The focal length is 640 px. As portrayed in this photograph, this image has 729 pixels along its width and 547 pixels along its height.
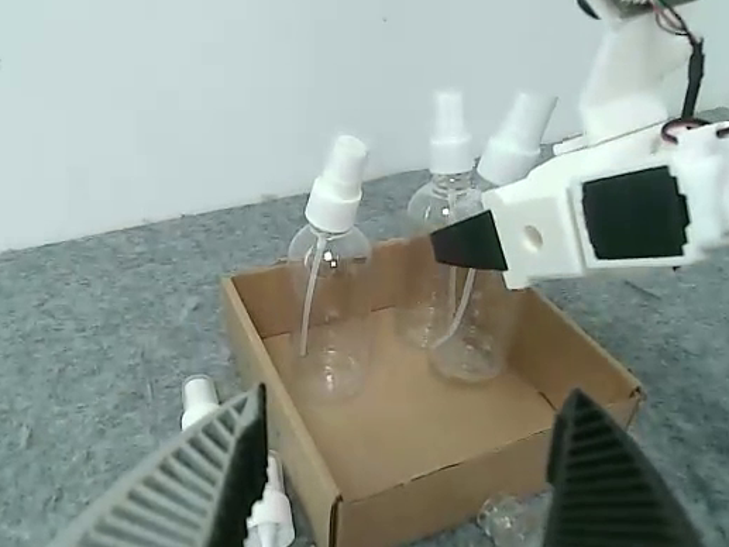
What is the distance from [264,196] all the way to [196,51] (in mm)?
155

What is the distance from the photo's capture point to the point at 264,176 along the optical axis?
0.618 m

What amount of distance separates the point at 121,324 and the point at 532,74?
489 millimetres

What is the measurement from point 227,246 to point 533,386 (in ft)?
0.907

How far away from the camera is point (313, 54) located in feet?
1.869

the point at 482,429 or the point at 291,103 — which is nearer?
the point at 482,429

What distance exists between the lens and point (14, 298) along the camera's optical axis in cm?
47.6

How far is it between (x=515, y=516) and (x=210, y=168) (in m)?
0.408

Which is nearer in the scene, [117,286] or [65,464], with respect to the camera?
[65,464]

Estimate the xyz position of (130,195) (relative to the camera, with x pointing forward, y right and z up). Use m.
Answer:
(0.569, -0.212, 0.071)

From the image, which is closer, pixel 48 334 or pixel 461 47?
pixel 48 334

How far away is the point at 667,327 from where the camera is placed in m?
0.484

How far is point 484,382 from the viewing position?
1.378ft

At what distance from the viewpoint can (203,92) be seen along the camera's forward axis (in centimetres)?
54.6

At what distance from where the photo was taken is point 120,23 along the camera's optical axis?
1.591 ft

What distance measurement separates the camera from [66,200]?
0.546 meters

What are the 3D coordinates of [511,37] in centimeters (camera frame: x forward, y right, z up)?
(64.9, 14.5, 23.4)

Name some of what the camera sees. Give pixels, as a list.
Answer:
- box (351, 494)
